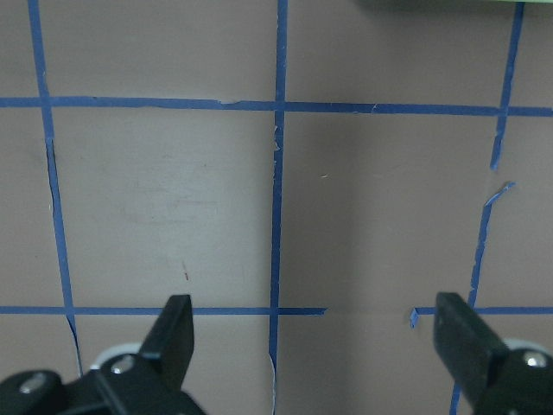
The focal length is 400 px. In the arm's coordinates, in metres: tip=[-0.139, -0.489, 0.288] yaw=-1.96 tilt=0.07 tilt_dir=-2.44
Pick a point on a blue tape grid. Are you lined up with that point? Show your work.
Blue tape grid: pixel (278, 173)
Going straight down, the gripper lands at: (284, 179)
Offset right in the image ≈ -0.006 m
Offset up in the image ≈ 0.007 m
Image right, in the arm's axes = (cos(yaw), sin(yaw)) = (cos(-1.96), sin(-1.96)) = (-0.379, -0.925)
Image up, in the arm's axes = (-sin(yaw), cos(yaw)) = (0.925, -0.379)
Move = offset right × image right + offset up × image up = -0.006 × (-0.379, -0.925) + 0.007 × (0.925, -0.379) = (0.009, 0.003) m
Target = tip + move = (-0.139, -0.489) + (0.009, 0.003) = (-0.130, -0.486) m
Distance to move = √(0.009² + 0.003²) = 0.009 m
Lined up (within 0.02 m)? 0.009 < 0.02, so yes
